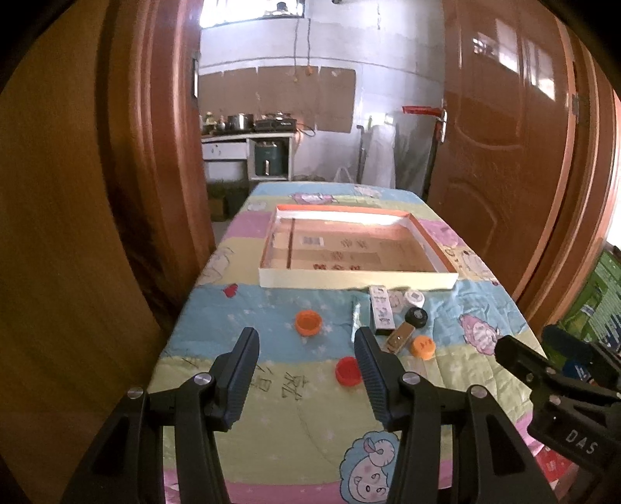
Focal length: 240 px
Question: Approaching the black cap @ (416, 317) to sweep it apart from the orange cap @ (309, 323): come at it from the right or left, in camera terms?
Options: left | right
Answer: left

Question: After a top-bottom mirror of this image, would the black cap @ (416, 317) sit in the left or right half?
Options: left | right
Answer: right

